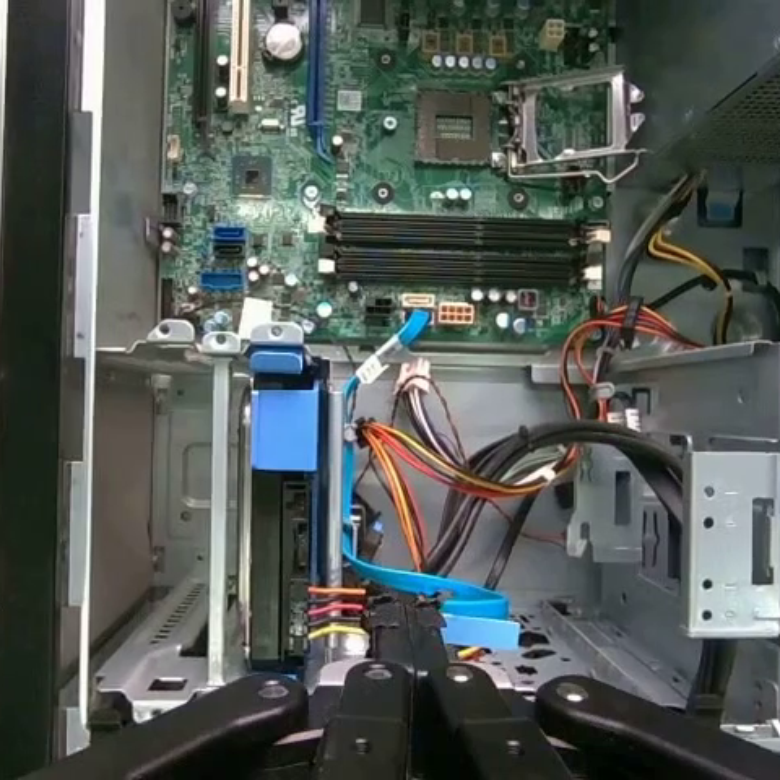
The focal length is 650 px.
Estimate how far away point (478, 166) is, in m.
0.352
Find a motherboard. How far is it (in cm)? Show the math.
Position in the image: (376, 163)
Opposite edges: (163, 174), (592, 174)
Apparent size = 592 - 163 = 429 px
Actual size: about 23.1 cm
Depth = focal length * actual size / apparent size = 650 * 23.1 / 429 = 35.0 cm
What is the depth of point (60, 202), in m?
0.191
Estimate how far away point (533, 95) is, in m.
0.349
